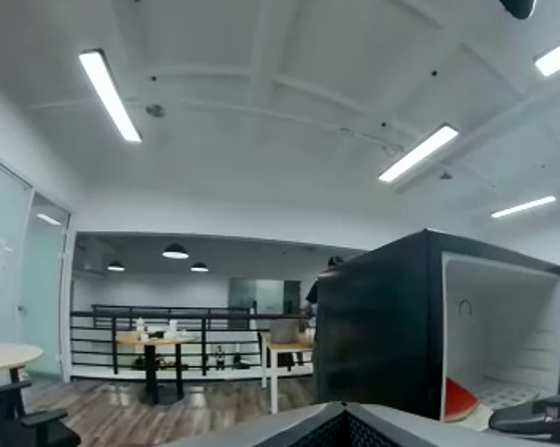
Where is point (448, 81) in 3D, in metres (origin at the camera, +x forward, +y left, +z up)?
(2.314, -1.813, 1.808)

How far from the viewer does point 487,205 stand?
13.090 feet

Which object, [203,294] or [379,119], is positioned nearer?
[379,119]

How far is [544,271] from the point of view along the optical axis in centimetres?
25.0

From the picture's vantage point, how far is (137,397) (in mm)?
2354

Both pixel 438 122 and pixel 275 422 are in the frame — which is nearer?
pixel 275 422

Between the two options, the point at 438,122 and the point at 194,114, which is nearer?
the point at 438,122

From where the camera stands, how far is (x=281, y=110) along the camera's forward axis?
3.446 m

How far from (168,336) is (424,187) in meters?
4.781

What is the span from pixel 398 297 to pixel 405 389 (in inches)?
4.09

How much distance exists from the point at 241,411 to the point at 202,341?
4.379 ft

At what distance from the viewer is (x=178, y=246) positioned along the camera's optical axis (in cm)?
442.3

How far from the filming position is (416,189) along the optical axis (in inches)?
166.88

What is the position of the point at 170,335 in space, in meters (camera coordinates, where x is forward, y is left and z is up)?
(2.528, 1.305, -1.195)

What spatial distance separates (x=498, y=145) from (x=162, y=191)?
16.298ft

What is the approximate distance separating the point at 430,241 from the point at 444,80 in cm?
322.4

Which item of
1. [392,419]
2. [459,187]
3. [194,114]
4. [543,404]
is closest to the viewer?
[392,419]

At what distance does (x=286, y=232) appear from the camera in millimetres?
3752

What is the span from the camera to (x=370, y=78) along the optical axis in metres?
2.666

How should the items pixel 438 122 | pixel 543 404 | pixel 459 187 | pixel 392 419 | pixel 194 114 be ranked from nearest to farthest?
1. pixel 392 419
2. pixel 543 404
3. pixel 438 122
4. pixel 194 114
5. pixel 459 187

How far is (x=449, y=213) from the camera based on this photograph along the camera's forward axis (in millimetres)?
4318

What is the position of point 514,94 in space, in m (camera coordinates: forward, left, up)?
(1.986, -2.603, 1.795)

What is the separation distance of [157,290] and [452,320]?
183.81 inches
